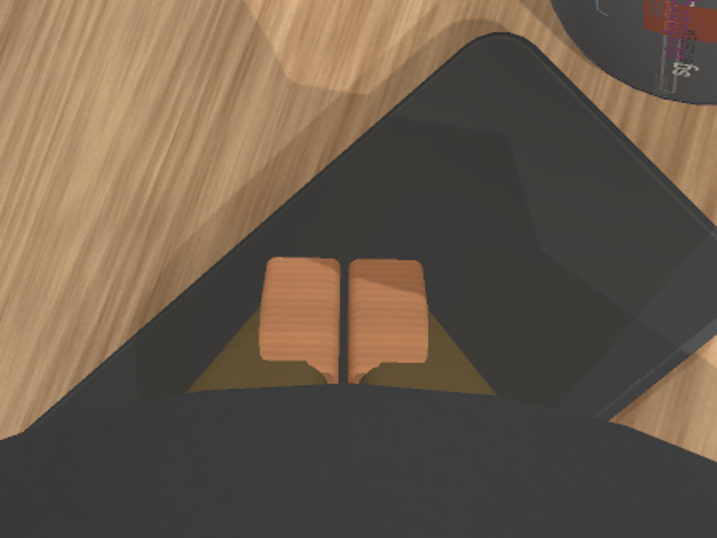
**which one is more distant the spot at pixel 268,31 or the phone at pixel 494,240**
The spot at pixel 268,31, by depth.

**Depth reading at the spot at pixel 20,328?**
Close to 194 millimetres.

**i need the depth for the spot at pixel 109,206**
The spot at pixel 109,206 sits about 192 millimetres away.

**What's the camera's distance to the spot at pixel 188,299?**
Close to 173 millimetres.

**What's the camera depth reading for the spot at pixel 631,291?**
The camera is 148 millimetres from the spot at pixel 631,291.

